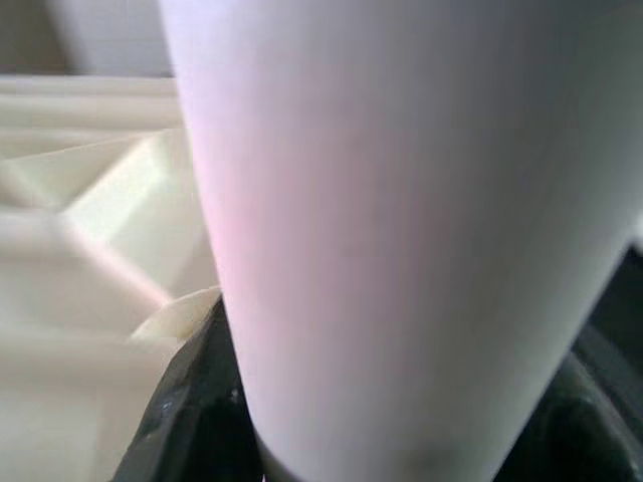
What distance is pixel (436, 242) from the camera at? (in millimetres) 44
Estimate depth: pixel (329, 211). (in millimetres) 44
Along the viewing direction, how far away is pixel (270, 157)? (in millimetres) 44
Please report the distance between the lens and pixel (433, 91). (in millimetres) 37
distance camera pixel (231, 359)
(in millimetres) 61
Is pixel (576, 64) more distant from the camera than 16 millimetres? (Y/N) Y
